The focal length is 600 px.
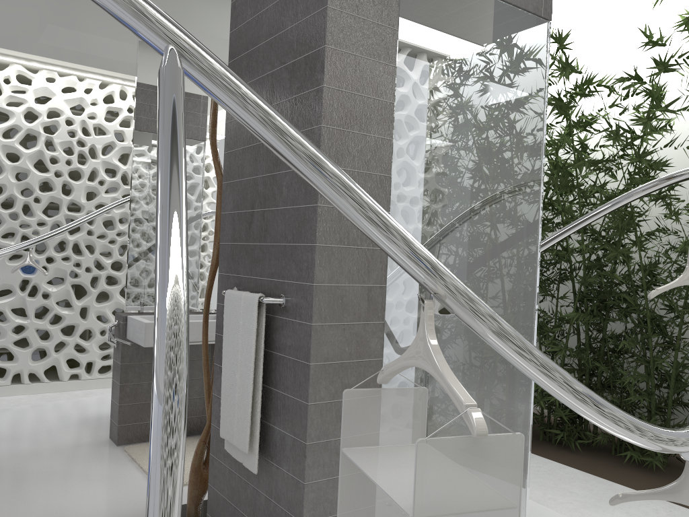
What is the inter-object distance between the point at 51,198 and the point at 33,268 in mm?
701

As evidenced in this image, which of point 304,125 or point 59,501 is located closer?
point 304,125

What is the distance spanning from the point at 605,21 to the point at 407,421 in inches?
219

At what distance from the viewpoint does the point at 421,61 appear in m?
2.25

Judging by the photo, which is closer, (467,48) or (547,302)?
(467,48)

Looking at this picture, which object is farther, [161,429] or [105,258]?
[105,258]

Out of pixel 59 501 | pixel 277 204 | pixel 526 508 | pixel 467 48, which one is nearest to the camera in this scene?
pixel 277 204

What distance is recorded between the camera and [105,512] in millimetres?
2900

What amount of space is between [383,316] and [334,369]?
0.90 feet

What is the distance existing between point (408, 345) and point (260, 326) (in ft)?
1.83

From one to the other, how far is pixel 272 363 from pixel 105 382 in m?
4.53

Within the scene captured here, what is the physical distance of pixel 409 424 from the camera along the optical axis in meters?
1.33

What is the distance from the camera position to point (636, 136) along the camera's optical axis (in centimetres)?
457

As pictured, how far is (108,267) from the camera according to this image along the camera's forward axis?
20.0 ft

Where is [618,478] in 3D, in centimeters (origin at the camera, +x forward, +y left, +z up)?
(428, -197, -158)

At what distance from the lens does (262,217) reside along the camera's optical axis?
91.3 inches

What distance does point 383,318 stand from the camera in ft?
7.13

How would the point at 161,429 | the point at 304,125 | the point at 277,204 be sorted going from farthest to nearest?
the point at 277,204
the point at 304,125
the point at 161,429

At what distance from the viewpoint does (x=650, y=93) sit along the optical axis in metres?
4.53

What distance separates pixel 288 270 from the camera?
7.01 ft

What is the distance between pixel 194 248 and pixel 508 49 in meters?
2.61

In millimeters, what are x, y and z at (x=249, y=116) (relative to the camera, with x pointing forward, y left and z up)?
(1004, 160, 238)

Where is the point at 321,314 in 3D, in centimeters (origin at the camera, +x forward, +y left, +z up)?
(202, 8, -19)
